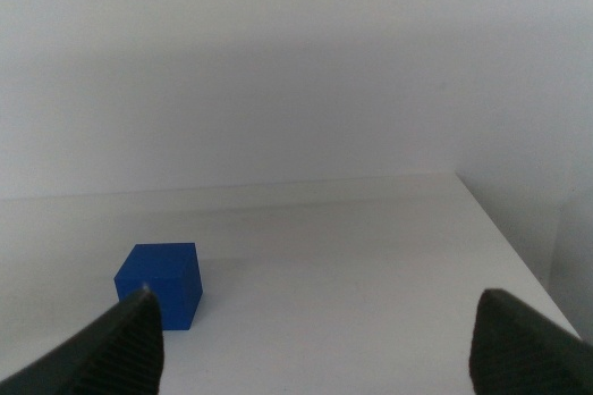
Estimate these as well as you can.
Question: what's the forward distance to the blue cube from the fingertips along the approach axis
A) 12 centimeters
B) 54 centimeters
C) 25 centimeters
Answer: C

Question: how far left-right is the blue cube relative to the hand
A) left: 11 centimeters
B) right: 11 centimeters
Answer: A

